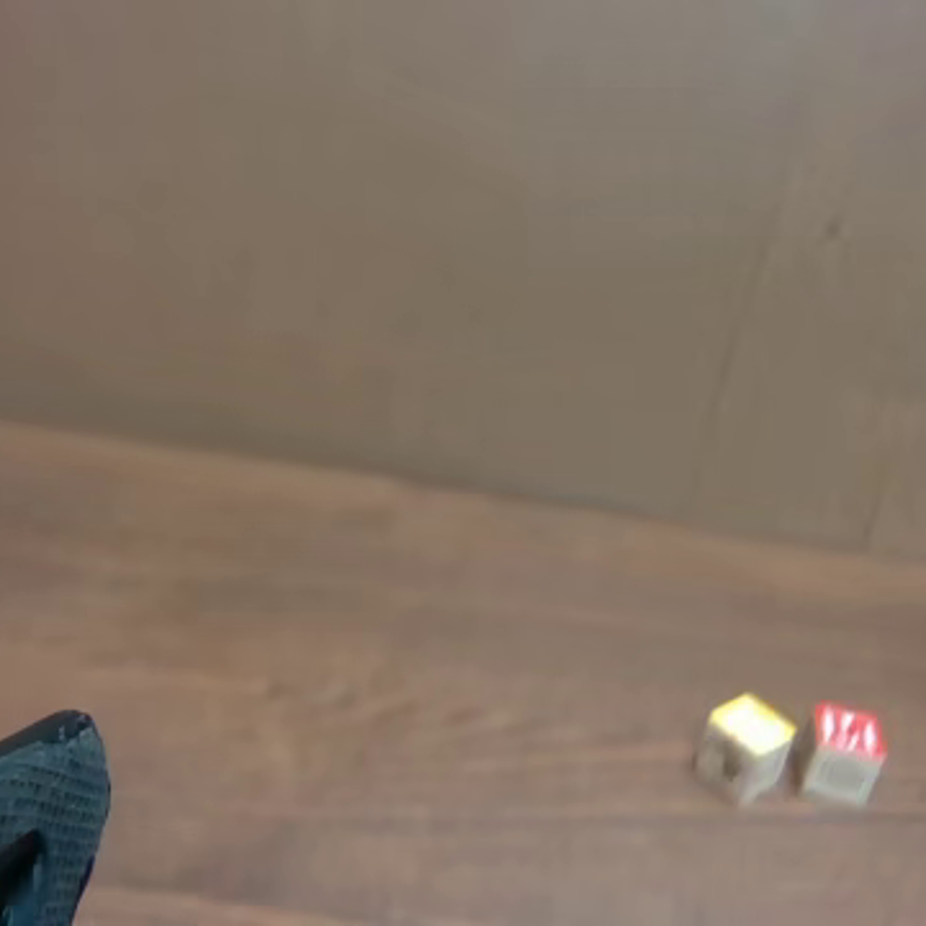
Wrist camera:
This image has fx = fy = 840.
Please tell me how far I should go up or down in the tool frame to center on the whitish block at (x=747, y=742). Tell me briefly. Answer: You'd move 20.5cm down.
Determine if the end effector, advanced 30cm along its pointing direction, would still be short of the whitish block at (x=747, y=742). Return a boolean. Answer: False
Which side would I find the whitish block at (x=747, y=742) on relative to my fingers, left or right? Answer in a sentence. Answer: The lateral correction needed for the whitish block at (x=747, y=742) is to the right.
